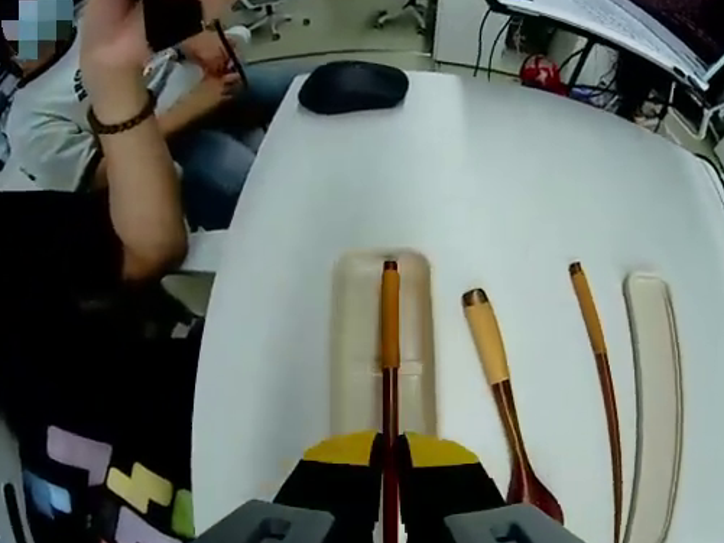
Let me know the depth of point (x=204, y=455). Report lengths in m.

Roughly 0.146 m from the viewpoint.

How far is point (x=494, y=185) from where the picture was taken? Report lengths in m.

Around 0.201 m.

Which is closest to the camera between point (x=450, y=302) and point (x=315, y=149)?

Should be point (x=450, y=302).

